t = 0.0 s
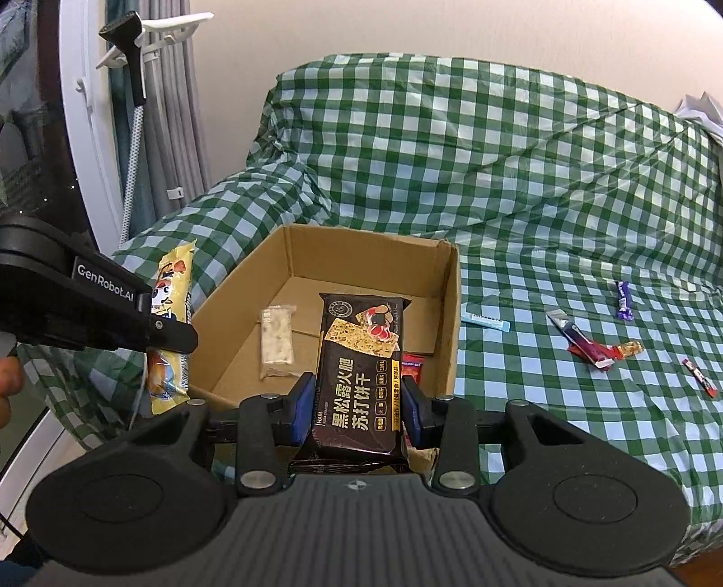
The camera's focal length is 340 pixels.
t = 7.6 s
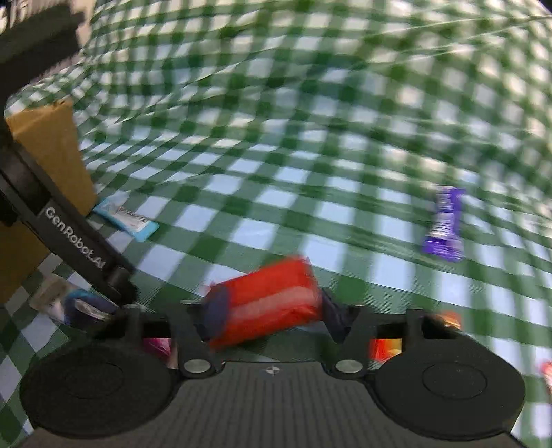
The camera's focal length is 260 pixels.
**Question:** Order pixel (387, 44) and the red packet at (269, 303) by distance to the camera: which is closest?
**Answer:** The red packet at (269, 303), it seems.

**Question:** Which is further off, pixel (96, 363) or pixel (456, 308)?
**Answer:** Farther: pixel (456, 308)

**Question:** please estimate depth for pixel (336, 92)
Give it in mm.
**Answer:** Looks like 331 millimeters.

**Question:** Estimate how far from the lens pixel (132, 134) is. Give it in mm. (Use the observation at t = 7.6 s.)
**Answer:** Maybe 395 millimeters.

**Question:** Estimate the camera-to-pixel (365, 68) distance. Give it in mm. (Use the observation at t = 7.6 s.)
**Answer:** 301 millimeters, roughly.

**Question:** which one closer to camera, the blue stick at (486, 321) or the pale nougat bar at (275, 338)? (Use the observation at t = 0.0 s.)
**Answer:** The pale nougat bar is nearer.

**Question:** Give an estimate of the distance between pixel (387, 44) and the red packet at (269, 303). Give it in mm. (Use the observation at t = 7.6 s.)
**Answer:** ~378 millimeters

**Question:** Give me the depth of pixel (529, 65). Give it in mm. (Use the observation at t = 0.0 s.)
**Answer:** I'd say 617 millimeters.

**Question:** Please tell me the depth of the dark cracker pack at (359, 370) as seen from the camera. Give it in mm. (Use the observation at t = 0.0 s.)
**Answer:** 143 millimeters, roughly.

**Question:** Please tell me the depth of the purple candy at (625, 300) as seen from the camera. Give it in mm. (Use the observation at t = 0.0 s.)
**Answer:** That's 513 millimeters.

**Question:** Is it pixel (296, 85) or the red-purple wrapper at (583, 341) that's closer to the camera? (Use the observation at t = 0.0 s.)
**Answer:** It looks like the red-purple wrapper at (583, 341) is nearer.

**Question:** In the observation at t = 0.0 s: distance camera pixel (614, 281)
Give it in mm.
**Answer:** 601 millimeters from the camera.

